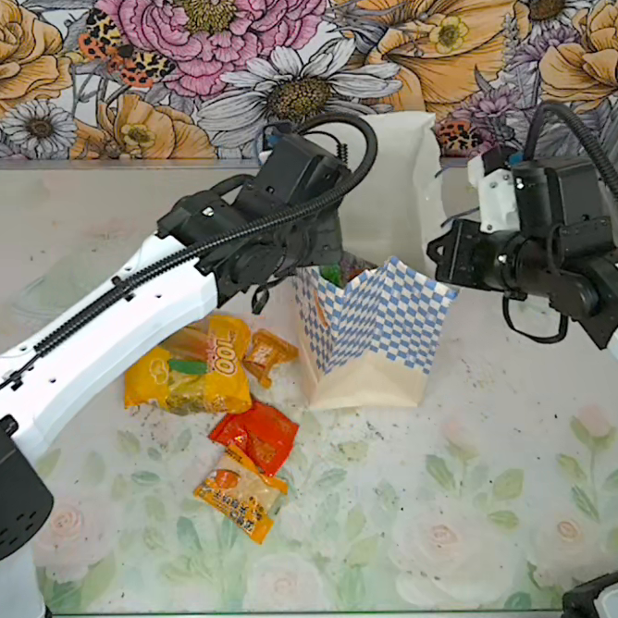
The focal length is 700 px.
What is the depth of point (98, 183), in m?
1.235
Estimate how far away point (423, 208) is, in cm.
85.3
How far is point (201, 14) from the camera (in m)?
1.046
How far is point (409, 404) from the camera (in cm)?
94.4
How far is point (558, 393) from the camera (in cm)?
94.7
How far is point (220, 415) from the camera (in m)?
0.928
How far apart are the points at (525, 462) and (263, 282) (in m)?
0.537
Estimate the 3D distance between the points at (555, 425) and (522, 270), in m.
0.407
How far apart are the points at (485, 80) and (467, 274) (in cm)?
56.4
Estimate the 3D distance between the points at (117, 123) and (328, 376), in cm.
59.8
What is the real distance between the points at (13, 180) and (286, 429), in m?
0.653
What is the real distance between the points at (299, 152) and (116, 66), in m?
0.623
